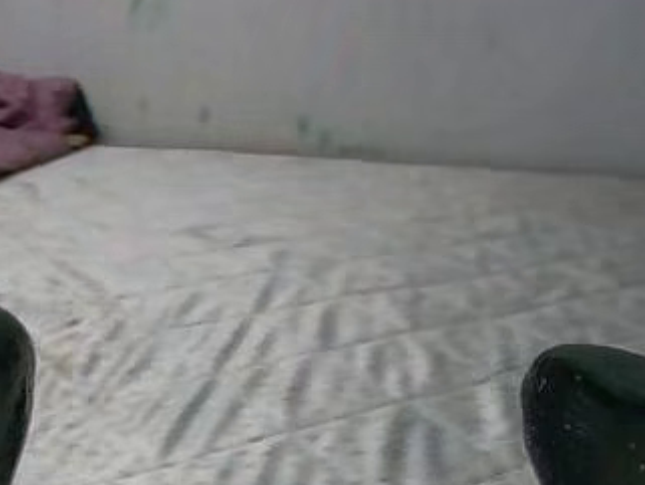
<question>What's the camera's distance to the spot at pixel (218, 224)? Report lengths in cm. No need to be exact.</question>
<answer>About 101 centimeters.</answer>
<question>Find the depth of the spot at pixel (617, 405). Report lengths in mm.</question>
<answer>About 84 millimeters.</answer>
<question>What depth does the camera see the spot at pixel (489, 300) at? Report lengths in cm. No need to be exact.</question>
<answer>About 80 centimeters.</answer>
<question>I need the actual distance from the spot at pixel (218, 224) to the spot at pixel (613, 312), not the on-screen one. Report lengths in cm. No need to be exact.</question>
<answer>About 47 centimeters.</answer>
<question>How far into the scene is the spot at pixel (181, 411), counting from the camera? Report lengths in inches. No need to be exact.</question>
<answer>About 21 inches.</answer>
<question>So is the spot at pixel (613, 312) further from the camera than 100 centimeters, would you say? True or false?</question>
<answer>False.</answer>
